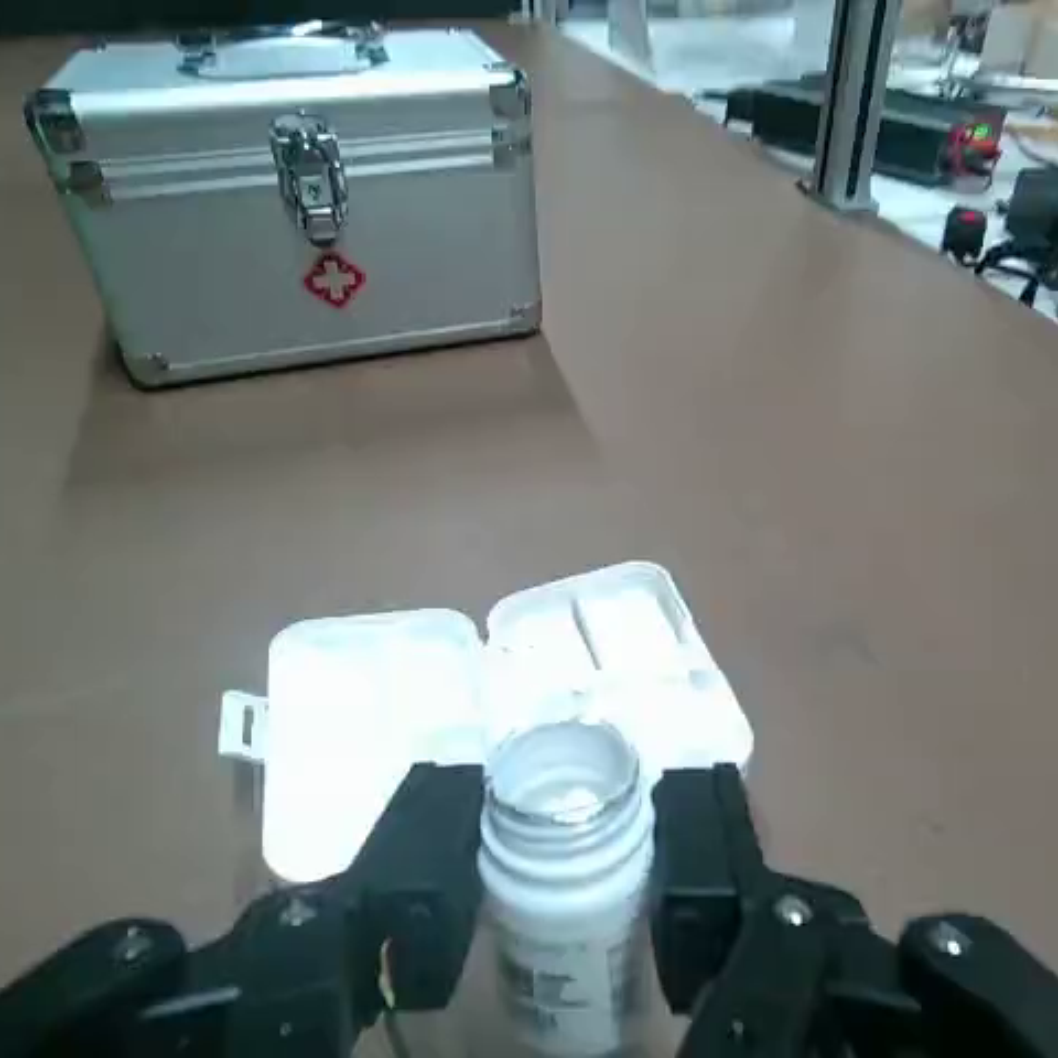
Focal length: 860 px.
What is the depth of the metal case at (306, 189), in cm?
45.0
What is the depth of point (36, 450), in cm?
45.3
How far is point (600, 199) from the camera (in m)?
0.784
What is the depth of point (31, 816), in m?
0.280
